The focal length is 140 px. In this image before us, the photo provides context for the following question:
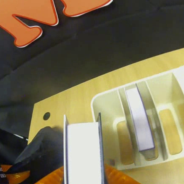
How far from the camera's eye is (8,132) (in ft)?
3.076

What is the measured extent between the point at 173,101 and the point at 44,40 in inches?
18.87

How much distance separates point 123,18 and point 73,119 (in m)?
0.510

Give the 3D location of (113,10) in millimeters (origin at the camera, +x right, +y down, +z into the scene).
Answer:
(69, -281, 336)

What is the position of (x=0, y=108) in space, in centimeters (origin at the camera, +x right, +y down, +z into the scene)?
(-64.7, 11.2, 79.3)

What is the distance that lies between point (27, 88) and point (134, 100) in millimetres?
580

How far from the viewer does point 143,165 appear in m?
0.348

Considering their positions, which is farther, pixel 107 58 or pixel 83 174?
pixel 107 58

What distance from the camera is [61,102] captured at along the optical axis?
0.707 m

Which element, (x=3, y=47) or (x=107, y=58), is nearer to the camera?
(x=3, y=47)

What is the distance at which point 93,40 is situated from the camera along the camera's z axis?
1.474ft

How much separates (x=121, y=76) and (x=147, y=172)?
459 mm

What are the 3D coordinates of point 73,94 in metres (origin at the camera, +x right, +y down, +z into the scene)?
(-0.092, 0.013, 0.693)

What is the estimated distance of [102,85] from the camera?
637 mm

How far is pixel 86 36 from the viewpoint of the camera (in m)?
0.427

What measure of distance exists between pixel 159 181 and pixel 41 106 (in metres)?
0.742

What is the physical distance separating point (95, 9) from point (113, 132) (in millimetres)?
459

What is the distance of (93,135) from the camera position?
12.3 centimetres

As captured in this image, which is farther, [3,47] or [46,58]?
[46,58]

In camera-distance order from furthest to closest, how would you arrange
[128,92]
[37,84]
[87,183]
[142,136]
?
[37,84]
[128,92]
[142,136]
[87,183]

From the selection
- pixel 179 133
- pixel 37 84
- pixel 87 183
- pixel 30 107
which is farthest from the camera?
pixel 30 107

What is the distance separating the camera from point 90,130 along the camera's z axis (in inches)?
4.97

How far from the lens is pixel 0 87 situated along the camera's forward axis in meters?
0.594
